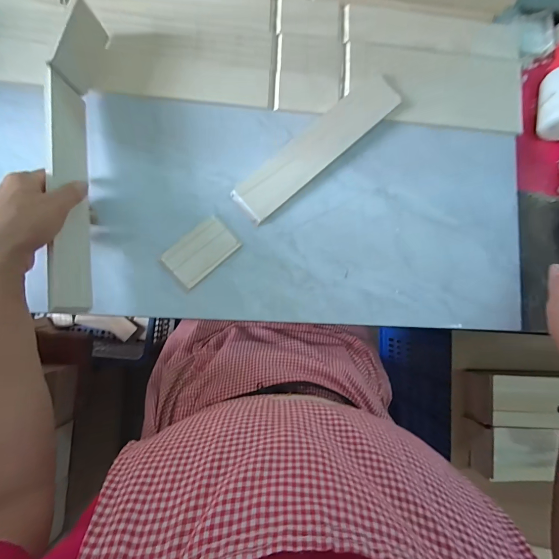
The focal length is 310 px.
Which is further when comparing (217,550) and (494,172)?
(494,172)

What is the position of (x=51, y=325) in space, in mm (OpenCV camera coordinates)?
(-737, 148, 992)

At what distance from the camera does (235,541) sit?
0.426 feet

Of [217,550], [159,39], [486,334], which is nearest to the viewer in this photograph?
[217,550]

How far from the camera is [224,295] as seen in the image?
1.309 ft

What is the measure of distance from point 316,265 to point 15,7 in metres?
0.525

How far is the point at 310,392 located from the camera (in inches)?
14.35

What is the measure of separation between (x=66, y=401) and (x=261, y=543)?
22.51 inches

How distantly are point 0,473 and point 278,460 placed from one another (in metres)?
0.231

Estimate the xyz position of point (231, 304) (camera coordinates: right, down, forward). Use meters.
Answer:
(-0.062, 0.033, 0.399)

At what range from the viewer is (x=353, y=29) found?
452 mm

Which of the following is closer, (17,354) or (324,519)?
(324,519)

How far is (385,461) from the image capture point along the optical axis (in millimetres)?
183

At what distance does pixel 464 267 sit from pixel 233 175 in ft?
1.150

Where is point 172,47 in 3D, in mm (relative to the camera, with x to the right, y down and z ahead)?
(-146, -317, 419)

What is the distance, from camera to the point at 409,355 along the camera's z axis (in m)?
0.905

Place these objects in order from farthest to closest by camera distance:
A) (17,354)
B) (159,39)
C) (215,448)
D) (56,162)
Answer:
1. (159,39)
2. (56,162)
3. (17,354)
4. (215,448)

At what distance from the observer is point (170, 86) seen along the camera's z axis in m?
0.421

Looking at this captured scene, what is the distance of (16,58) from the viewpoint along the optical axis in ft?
1.316

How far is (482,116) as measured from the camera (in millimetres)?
462

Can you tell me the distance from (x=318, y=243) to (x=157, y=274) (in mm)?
216

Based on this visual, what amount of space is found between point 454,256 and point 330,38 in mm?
366

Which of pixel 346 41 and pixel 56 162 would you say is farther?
pixel 346 41
